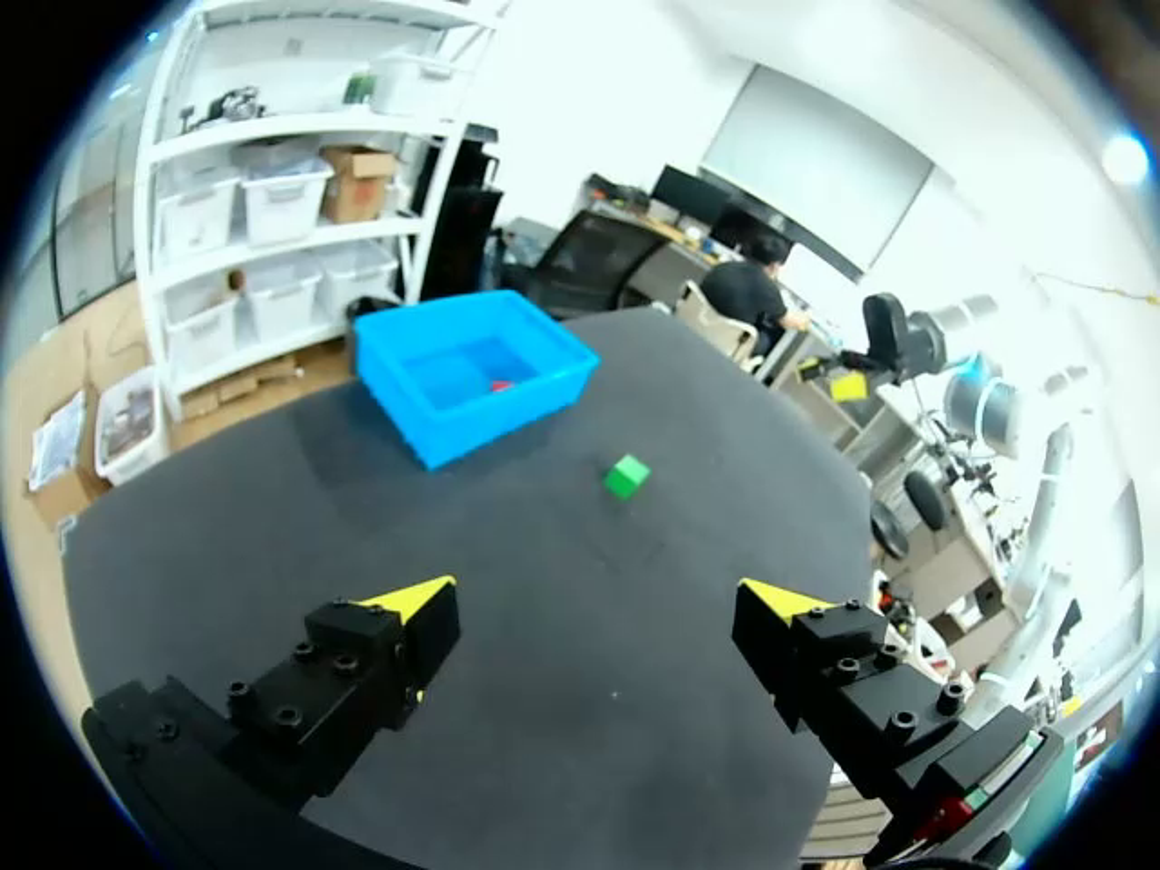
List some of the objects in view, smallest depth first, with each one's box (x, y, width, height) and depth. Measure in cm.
green cube: [604, 455, 47, 45], 38.9 cm
blue plastic bin: [355, 290, 245, 179], 42.1 cm
brown cardboard box: [323, 147, 74, 76], 88.0 cm
white plastic storage box: [315, 241, 84, 80], 114.0 cm
black office chair: [500, 212, 167, 107], 132.0 cm
beige chair: [674, 281, 89, 92], 172.8 cm
computer monitor: [710, 205, 71, 49], 252.1 cm
computer monitor: [652, 165, 78, 62], 253.9 cm

